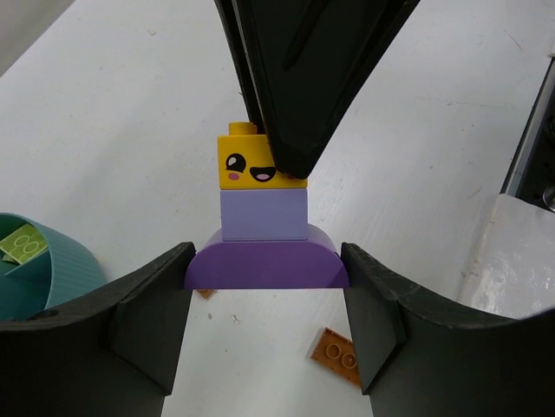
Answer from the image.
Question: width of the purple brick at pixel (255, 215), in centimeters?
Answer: A grasp on the purple brick at pixel (255, 215) requires a jaw opening of about 1.9 cm.

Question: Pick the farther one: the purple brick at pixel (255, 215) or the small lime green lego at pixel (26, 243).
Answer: Between the purple brick at pixel (255, 215) and the small lime green lego at pixel (26, 243), the one lying at greater depth is the small lime green lego.

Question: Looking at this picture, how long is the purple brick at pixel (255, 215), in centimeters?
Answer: The estimated length of the purple brick at pixel (255, 215) is 3.1 cm.

